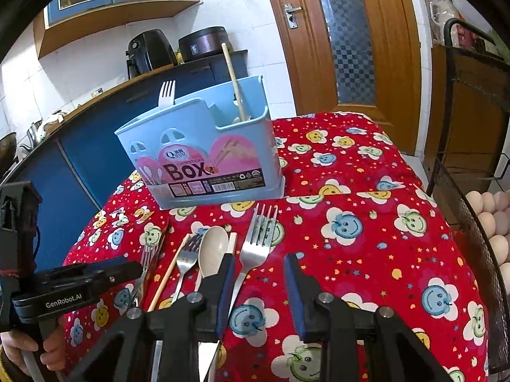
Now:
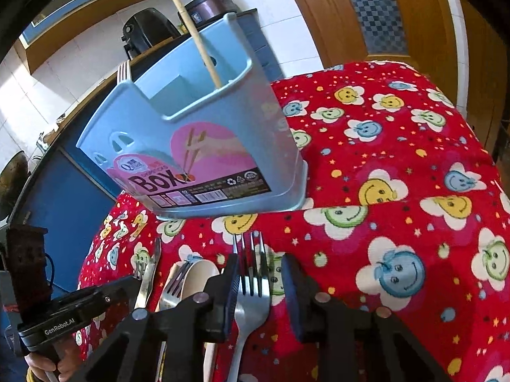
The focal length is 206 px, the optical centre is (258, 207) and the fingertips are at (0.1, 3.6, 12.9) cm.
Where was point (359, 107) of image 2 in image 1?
[322, 145]
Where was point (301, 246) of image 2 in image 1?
[284, 213]
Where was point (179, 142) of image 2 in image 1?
[219, 144]
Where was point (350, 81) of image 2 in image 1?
[318, 126]
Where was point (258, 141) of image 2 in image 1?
[265, 152]
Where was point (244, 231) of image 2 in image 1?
[247, 208]
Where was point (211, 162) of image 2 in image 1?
[234, 161]
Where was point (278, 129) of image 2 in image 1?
[273, 151]
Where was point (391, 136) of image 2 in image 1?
[342, 162]
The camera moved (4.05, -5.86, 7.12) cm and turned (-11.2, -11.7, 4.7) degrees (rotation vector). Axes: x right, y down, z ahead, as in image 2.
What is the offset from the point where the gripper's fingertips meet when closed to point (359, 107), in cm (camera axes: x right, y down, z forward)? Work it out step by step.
Match in image 1: (322, 145)
Lens distortion: too large to triangulate
Estimated depth ≈ 18.9 cm
Right of the camera ≈ 11.3 cm
Down from the camera ≈ -11.2 cm
Offset = (right, down, depth) - fingertips = (11.3, -11.2, 18.9) - (0.1, 3.6, 12.9) = (11.2, -14.8, 6.0) cm
Between the fingers? no
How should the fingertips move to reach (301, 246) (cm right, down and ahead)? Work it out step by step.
Match in image 1: (284, 213)
Lens distortion: small
With the camera's turn undone = (284, 213) rotated by (11.2, 11.7, -4.7) degrees = (328, 167)
Disparity in y = 167 - 246 = -79 px
Pixels from centre = 167 - 207 = -40 px
Depth = (focal length * move down - pixels from centre * move ahead) / disparity = (206 * (-5.86) - (-40) * 7.12) / (-79) = (-1207.16 - (-284.8)) / (-79) = -922.36 / (-79) = 11.7 cm
Right of the camera = (x - centre x) * depth / focal length = (301 - 258) * 11.7 / 206 = 2.4 cm
Down from the camera = (y - centre y) * depth / focal length = (246 - 207) * 11.7 / 206 = 2.2 cm
Offset = (right, down, depth) - fingertips = (2.4, 2.2, 11.7) - (0.1, 3.6, 12.9) = (2.3, -1.4, -1.2) cm
Between the fingers? maybe
